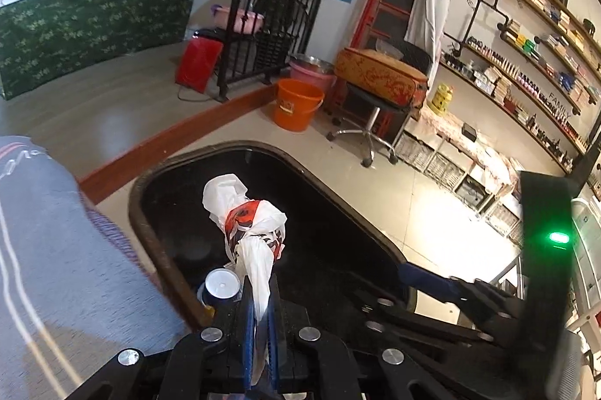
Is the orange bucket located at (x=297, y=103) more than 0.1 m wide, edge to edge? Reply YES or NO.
YES
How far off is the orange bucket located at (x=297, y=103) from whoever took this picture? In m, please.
The depth of the orange bucket located at (x=297, y=103) is 1.40 m.
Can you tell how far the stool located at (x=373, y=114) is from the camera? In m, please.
The range from the camera to the stool located at (x=373, y=114) is 1.46 m.
